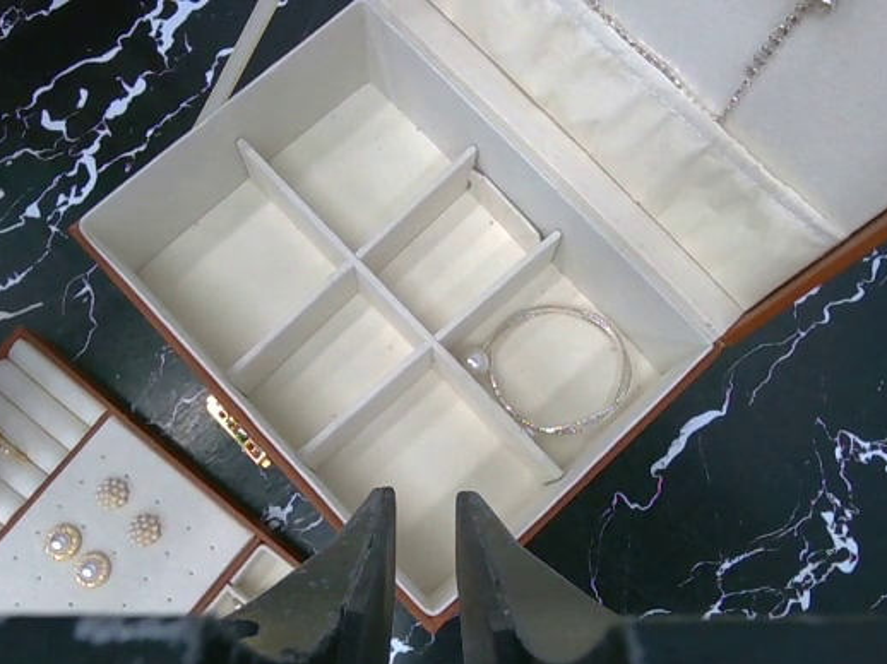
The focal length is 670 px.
Relative to my fingers, the box lid is on my right.
Relative to my fingers, the marble at (798, 483) is on my right.
The marble at (798, 483) appears at a camera distance of 33.7 centimetres.
Looking through the camera, the box lid is about 21.1 centimetres away.
